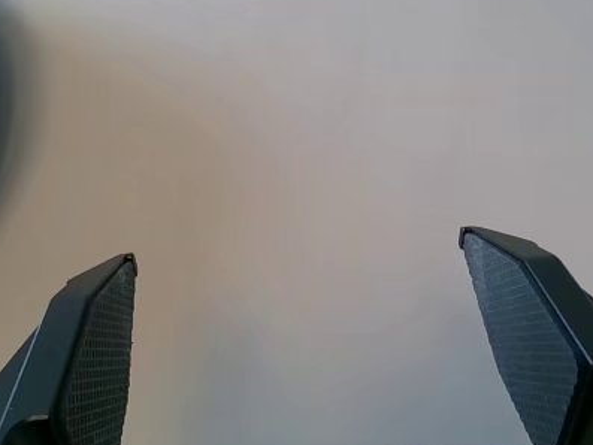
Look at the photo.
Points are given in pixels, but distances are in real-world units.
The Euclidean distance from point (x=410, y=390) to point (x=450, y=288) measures 3.5 cm.
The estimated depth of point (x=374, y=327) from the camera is 17.7 cm.
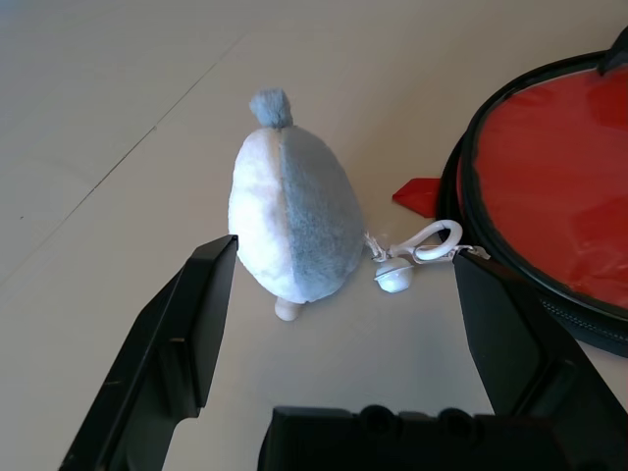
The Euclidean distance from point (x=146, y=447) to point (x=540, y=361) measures 7.8 cm.
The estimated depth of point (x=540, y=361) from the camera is 7.8 cm.
